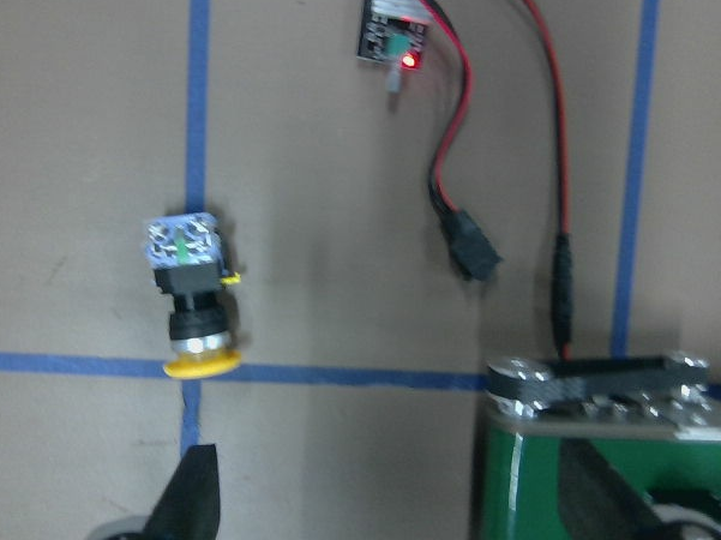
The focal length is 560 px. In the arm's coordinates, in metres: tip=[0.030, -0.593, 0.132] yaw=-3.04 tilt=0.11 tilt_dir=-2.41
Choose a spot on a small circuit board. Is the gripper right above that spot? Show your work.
Small circuit board: pixel (394, 18)
Where the gripper would land: (341, 346)
Offset right in the picture ≈ 0.030 m
Offset up in the picture ≈ 0.172 m
Picture right, in the arm's axes = (cos(yaw), sin(yaw)) = (cos(-3.04), sin(-3.04)) = (-0.995, -0.101)
Picture up, in the arm's axes = (-sin(yaw), cos(yaw)) = (0.101, -0.995)
Move = offset right × picture right + offset up × picture up = 0.030 × (-0.995, -0.101) + 0.172 × (0.101, -0.995) = (-0.012, -0.174) m
Goal = tip + move = (0.030, -0.593) + (-0.012, -0.174) = (0.018, -0.767) m
Distance to move = √((-0.012)² + (-0.174)²) = 0.174 m
Lined up (within 0.02 m)? 0.174 ≥ 0.02, so no
